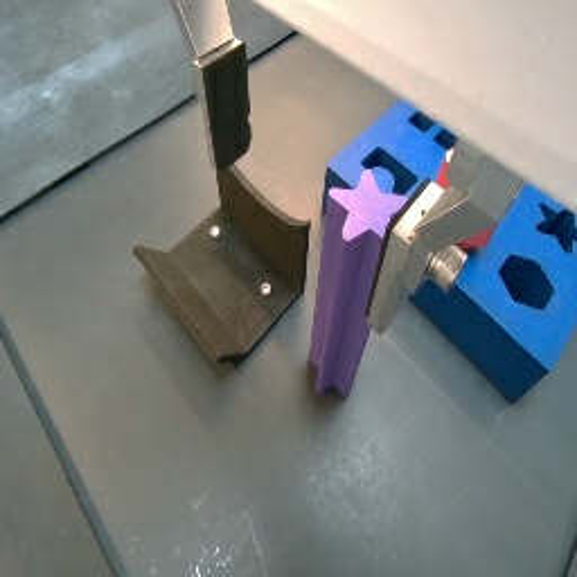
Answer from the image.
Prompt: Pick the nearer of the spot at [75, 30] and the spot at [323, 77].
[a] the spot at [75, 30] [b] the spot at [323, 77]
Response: a

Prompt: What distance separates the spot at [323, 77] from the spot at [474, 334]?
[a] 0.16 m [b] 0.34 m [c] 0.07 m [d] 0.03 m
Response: b

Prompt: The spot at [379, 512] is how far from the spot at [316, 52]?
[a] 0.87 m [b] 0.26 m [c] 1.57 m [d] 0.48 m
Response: d

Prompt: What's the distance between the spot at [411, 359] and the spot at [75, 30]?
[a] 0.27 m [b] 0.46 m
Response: b

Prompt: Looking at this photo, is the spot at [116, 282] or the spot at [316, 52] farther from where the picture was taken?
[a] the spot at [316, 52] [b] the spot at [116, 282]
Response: a

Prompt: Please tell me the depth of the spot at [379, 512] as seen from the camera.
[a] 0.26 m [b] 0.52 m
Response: a

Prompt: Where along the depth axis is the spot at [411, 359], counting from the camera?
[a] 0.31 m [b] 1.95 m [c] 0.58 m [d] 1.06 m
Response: a

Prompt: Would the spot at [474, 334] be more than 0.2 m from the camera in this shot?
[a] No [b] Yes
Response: b

